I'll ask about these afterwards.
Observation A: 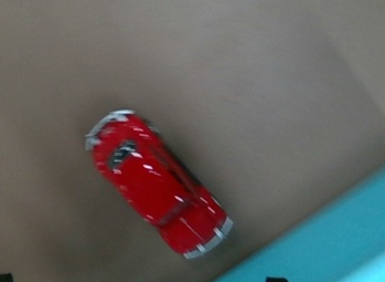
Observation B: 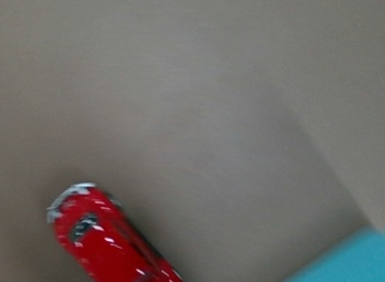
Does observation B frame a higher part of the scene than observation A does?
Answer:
yes
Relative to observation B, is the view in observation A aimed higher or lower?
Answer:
lower
